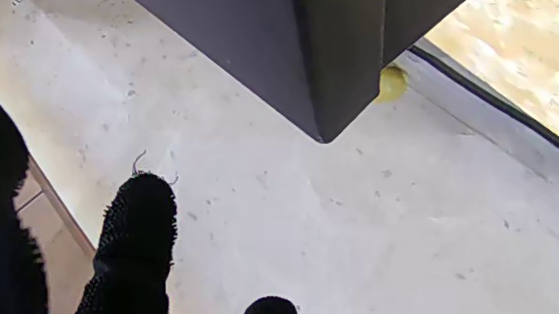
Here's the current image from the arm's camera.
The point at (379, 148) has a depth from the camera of 46.9 cm.
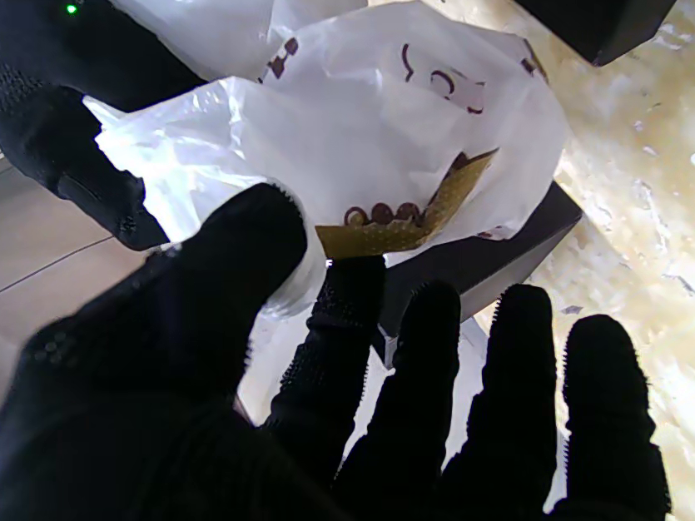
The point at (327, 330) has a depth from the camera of 12.7 cm.
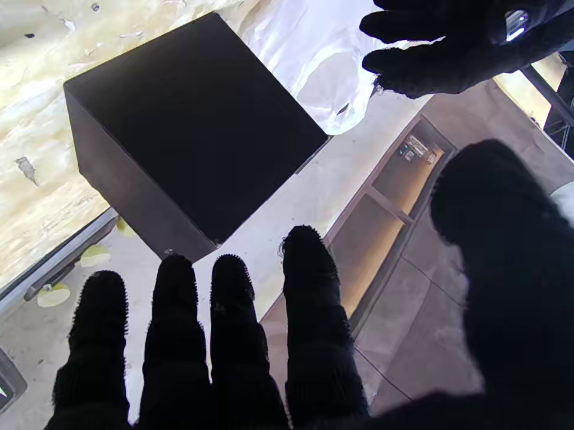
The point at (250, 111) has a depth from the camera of 25.1 cm.
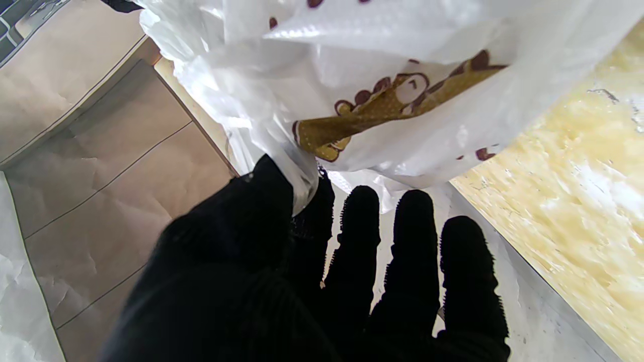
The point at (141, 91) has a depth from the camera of 70.5 cm.
